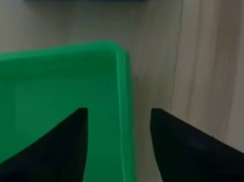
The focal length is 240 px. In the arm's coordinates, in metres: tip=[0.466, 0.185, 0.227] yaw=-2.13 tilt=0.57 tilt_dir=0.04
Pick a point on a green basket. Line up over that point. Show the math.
Green basket: pixel (17, 114)
Going straight down, the gripper lands at: (136, 118)
Error right in the picture ≈ -0.110 m
Error up in the picture ≈ 0.001 m
Picture right, in the arm's axes = (cos(yaw), sin(yaw)) = (cos(-2.13), sin(-2.13)) = (-0.531, -0.848)
Picture up, in the arm's axes = (-sin(yaw), cos(yaw)) = (0.848, -0.531)
Move = error right · picture right + error up · picture up = -0.110 · (-0.531, -0.848) + 0.001 · (0.848, -0.531) = (0.059, 0.093) m
New position = tip + move = (0.466, 0.185) + (0.059, 0.093) = (0.525, 0.278) m
Distance to move = √(0.059² + 0.093²) = 0.110 m
Lined up already (within 0.02 m)? 0.110 ≥ 0.02, so no
